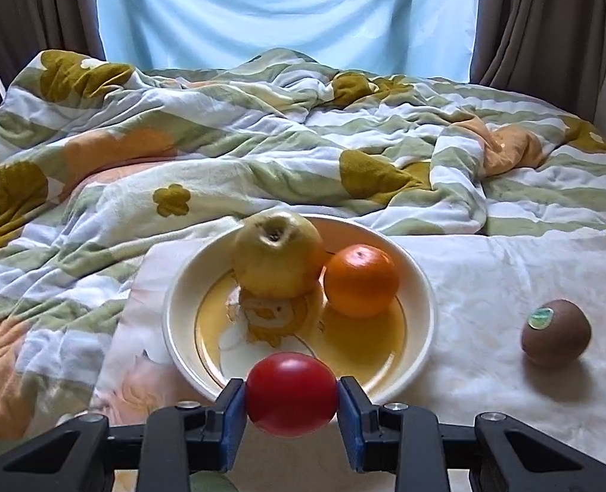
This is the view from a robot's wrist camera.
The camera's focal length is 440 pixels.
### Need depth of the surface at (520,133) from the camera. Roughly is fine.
about 913 millimeters

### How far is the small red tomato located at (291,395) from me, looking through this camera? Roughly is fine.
about 131 millimeters

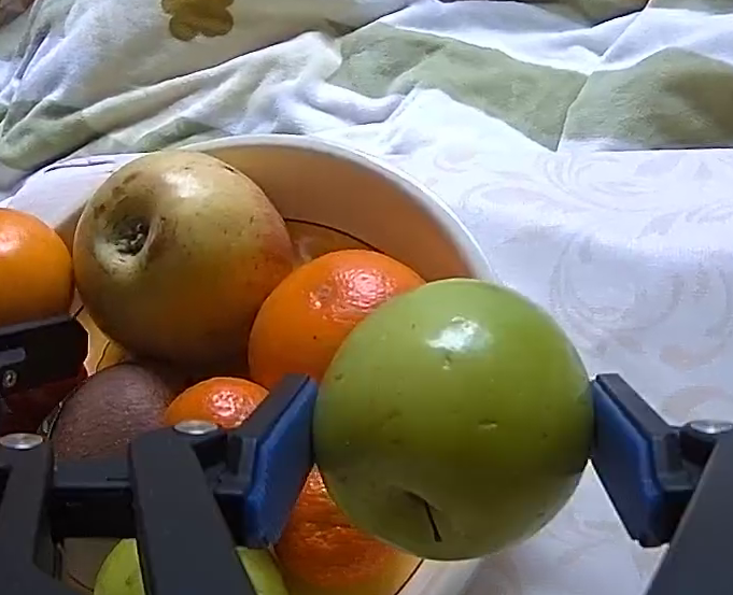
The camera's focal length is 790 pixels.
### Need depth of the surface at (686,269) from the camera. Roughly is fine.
about 246 millimeters

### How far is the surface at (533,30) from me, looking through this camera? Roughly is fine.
about 566 millimeters

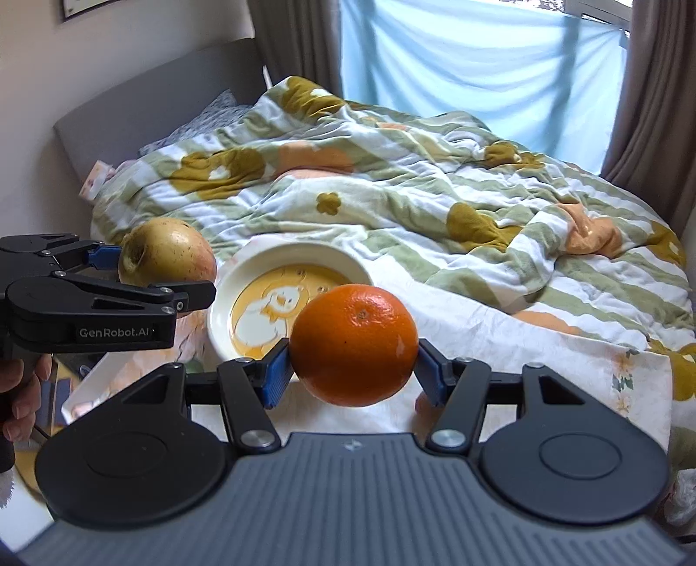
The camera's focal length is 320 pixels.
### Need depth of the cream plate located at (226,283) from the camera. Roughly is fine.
about 379 millimeters

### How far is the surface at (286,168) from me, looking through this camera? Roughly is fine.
about 941 millimeters

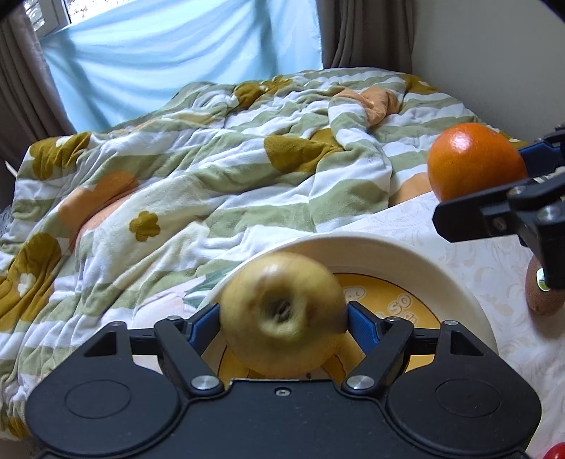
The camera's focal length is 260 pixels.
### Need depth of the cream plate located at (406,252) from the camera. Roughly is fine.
about 161 millimeters

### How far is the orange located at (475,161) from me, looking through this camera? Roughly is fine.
about 80 millimeters

